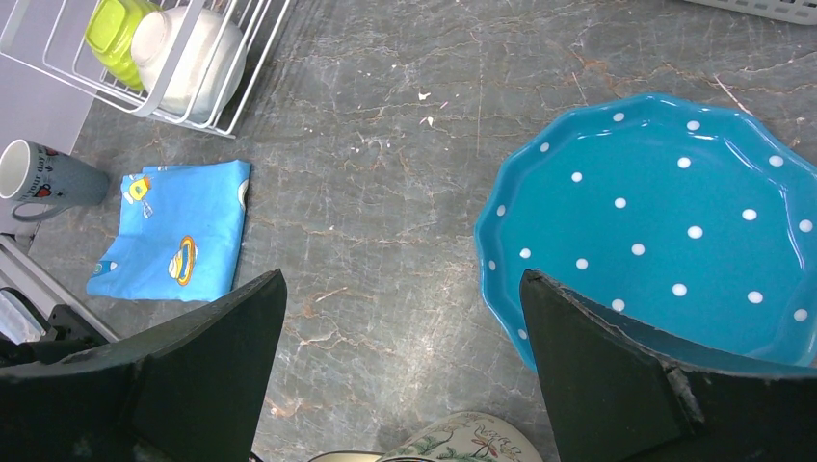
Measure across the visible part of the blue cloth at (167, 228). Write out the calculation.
Real size ≈ 14.3 cm
Edge pixels: (160, 299), (175, 167)
Size in the image = √((175 − 160)² + (299 − 167)²) = 133 px
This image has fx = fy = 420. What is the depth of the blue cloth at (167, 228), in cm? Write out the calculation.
Depth = focal length × real size / size in the image = 420 × 14.3 / 133 = 45.2 cm
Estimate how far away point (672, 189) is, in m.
0.263
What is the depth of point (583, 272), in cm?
27.6
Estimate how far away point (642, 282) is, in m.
0.261
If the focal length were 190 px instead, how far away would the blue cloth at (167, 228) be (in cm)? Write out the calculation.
Depth = focal length × real size / size in the image = 190 × 14.3 / 133 = 20.4 cm
